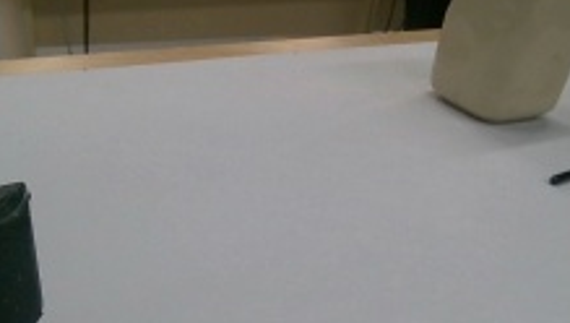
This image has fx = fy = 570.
### does the cup at 514,37 sit closer to the lens than pixel 141,37 does
yes

### does pixel 438,186 sit closer to the lens than pixel 516,89 does
yes

### does pixel 248,248 sit closer to the lens than pixel 230,162 does
yes

### does pixel 141,11 sit closer to the lens than pixel 529,204 does
no

### Can you measure pixel 141,11 to the cup at 514,37 in cm? Tell me briefly.
roughly 144.0 cm

### distance pixel 516,89 and pixel 230,162
[cm] Tell me briefly.
Roughly 22.6 cm.

